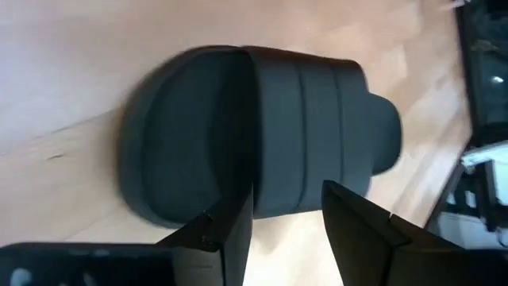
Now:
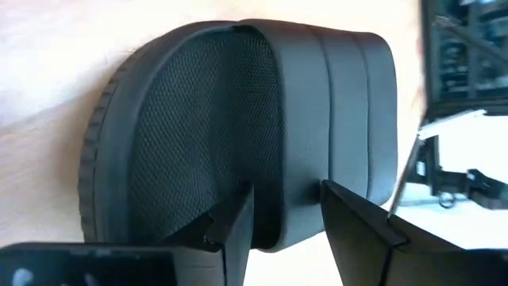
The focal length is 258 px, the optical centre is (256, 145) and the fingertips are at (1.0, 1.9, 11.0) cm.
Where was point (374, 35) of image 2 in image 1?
[353, 62]
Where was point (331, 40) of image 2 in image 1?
[308, 67]
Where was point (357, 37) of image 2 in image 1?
[334, 65]
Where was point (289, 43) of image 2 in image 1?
[269, 68]
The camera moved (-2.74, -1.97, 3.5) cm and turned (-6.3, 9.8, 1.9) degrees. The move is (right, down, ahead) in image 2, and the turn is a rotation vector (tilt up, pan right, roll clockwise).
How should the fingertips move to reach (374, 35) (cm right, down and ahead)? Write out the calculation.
In image 1: (353, 62)
Lens distortion: small
With the camera's turn undone = (353, 62) rotated by (6.3, -9.8, -1.9) degrees = (305, 32)
Disparity in x = 305 - 374 = -69 px
Pixels from centre = 305 - 256 = 49 px
Depth = (focal length * move right - pixels from centre * move ahead) / disparity = (258 * (-2.74) - 49 * 3.5) / (-69) = (-706.92 - 171.5) / (-69) = -878.42 / (-69) = 12.7 cm
Right of the camera = (x - centre x) * depth / focal length = (374 - 256) * 12.7 / 258 = 5.8 cm
Down from the camera = (y - centre y) * depth / focal length = (35 - 145) * 12.7 / 258 = -5.4 cm
From the fingertips = (right, down, depth) - fingertips = (5.8, -5.4, 12.7) - (1.0, 1.9, 11.0) = (4.8, -7.3, 1.7) cm
Would closing now pinch that exact spot? no
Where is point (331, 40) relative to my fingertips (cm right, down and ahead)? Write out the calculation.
In image 1: (308, 67)
Lens distortion: small
With the camera's turn undone = (308, 67) rotated by (6.3, -9.8, -1.9) degrees = (261, 36)
Disparity in x = 261 - 331 = -70 px
Pixels from centre = 261 - 256 = 5 px
Depth = (focal length * move right - pixels from centre * move ahead) / disparity = (258 * (-2.74) - 5 * 3.5) / (-70) = (-706.92 - 17.5) / (-70) = -724.42 / (-70) = 10.3 cm
Right of the camera = (x - centre x) * depth / focal length = (331 - 256) * 10.3 / 258 = 3.0 cm
Down from the camera = (y - centre y) * depth / focal length = (40 - 145) * 10.3 / 258 = -4.2 cm
From the fingertips = (right, down, depth) - fingertips = (3.0, -4.2, 10.3) - (1.0, 1.9, 11.0) = (2.0, -6.1, -0.7) cm
Would closing now pinch that exact spot? no
